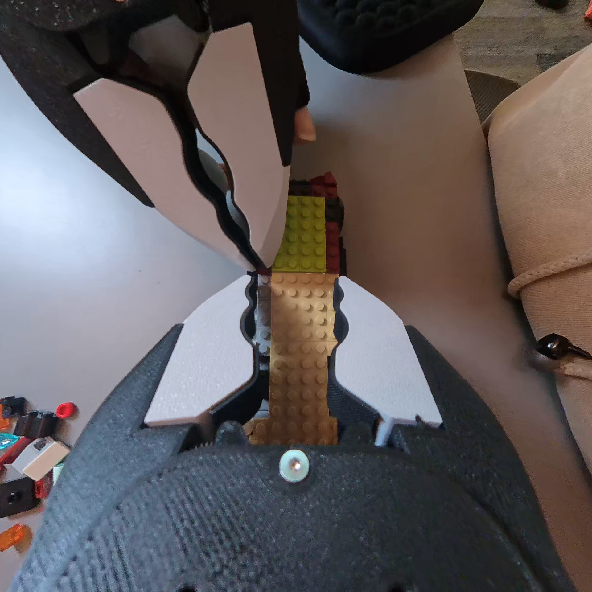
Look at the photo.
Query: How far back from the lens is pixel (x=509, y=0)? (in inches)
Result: ~52.7 in
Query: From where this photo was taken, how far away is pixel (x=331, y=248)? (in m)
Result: ~0.150 m
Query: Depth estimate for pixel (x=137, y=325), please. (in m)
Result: ~0.153 m
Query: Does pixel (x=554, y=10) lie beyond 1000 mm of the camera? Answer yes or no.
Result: yes
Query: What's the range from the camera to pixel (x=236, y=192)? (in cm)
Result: ~10.4 cm
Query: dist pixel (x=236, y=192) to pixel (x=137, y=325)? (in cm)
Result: ~10.7 cm
